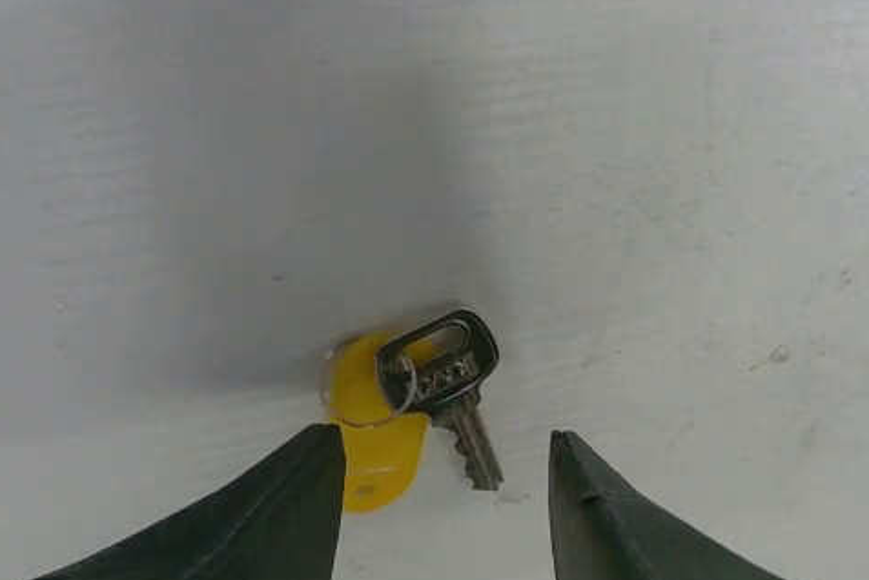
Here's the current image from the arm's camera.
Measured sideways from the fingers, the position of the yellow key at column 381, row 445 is 14mm left.
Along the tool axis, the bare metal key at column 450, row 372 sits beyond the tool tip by 16mm.
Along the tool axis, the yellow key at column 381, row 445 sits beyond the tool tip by 8mm.
